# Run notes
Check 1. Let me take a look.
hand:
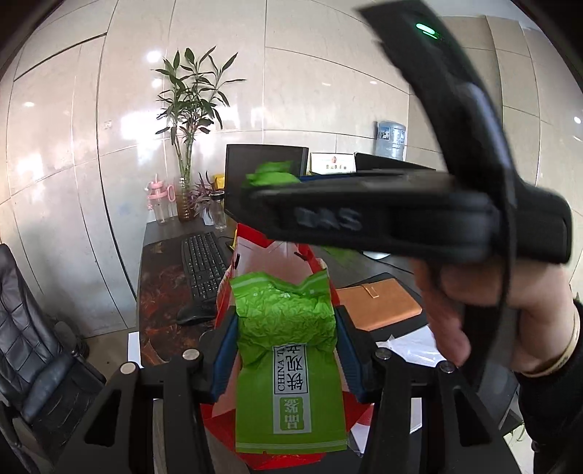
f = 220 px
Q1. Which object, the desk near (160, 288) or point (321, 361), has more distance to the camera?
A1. The desk near (160, 288)

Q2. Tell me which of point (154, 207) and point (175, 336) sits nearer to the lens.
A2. Point (175, 336)

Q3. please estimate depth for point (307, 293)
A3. Approx. 112 mm

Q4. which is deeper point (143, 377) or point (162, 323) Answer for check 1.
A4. Point (162, 323)

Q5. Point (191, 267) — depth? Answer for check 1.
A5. Approx. 698 mm

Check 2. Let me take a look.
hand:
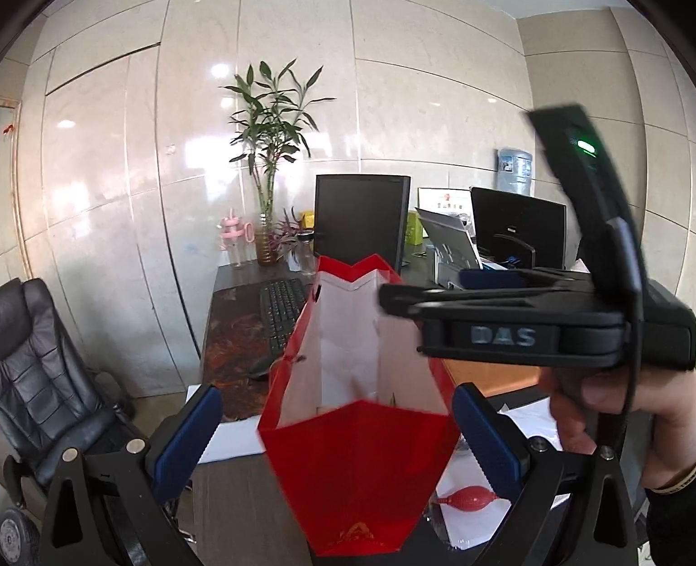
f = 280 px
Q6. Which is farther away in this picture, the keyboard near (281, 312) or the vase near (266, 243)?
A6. The vase

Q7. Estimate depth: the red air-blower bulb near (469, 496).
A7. Approx. 250 mm

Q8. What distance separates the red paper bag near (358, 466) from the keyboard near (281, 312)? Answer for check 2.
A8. Approx. 672 mm

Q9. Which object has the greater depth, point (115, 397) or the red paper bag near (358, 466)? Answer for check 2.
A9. Point (115, 397)

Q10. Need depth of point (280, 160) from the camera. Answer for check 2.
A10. Approx. 1230 mm

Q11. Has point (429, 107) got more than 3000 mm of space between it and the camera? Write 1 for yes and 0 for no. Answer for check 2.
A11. 0

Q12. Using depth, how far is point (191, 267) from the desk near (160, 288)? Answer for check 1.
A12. Approx. 128 mm

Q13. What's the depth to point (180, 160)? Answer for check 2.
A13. Approx. 1047 mm

